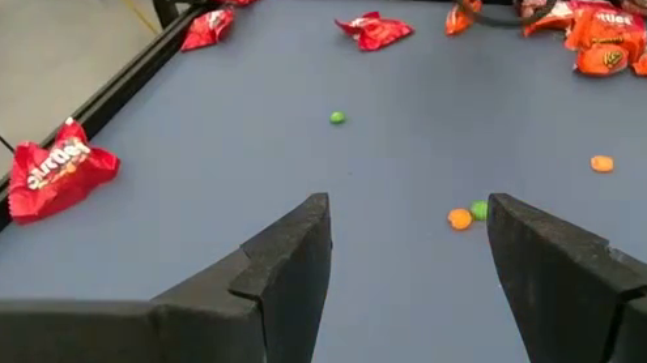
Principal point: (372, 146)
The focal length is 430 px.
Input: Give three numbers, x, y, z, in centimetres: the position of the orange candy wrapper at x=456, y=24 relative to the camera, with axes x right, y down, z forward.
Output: [10.1, -14.5, 50.2]
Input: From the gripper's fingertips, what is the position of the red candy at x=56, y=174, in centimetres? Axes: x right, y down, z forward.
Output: [-25.4, 0.3, 21.4]
